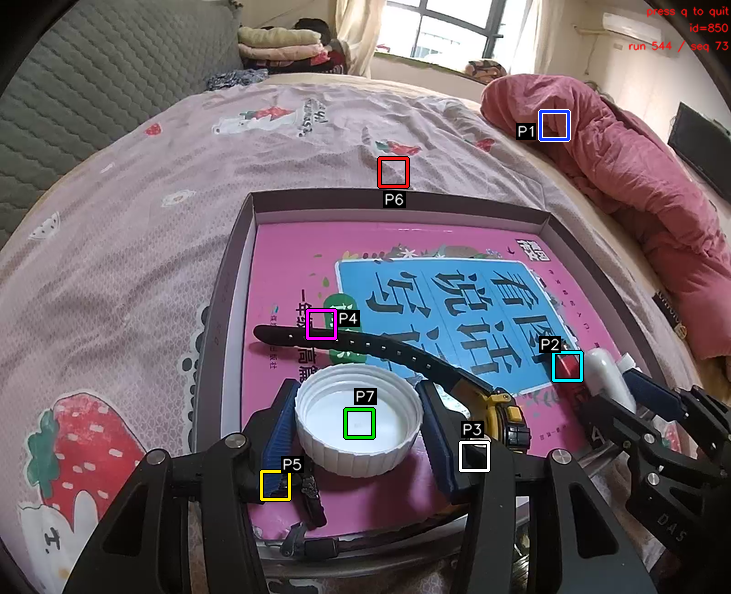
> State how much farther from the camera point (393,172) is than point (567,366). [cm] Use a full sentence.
Point (393,172) is more remote from the camera than point (567,366) by 16.0 cm.
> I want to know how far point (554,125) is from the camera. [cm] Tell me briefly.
Along the camera's viewing axis, point (554,125) is 52.8 cm out.
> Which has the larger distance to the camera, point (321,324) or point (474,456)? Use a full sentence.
Comparing how far point (321,324) and point (474,456) are from the camera, the farther is point (321,324).
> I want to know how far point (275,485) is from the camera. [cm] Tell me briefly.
The depth at point (275,485) is 7.3 cm.
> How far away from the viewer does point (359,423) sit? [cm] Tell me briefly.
Point (359,423) has a depth from the camera of 11.0 cm.
